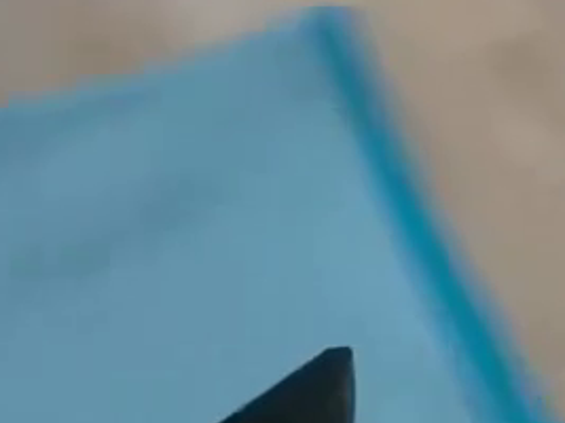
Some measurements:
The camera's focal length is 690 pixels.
Question: If I'm looking through this camera, how far away is the point at (15, 191)?
Answer: The depth is 238 mm.

Question: Is the point at (551, 335) less than 390 mm away from where the picture was taken? (Y/N)
Answer: Y

Question: How far does the point at (68, 1) lie from the point of view of this shot?
Answer: About 290 mm from the camera.

Question: In three-dimensional space, how far apart are the point at (20, 398) and the point at (15, 191)?
Answer: 71 mm

Question: Depth estimate for the point at (20, 398), please.
Answer: Around 198 mm.

Question: Would the point at (274, 64) be farther from the viewpoint than the point at (191, 358)? (Y/N)
Answer: Y

Question: Checking: how far is the point at (221, 345) from my camera right now?
Answer: 201 mm or so.

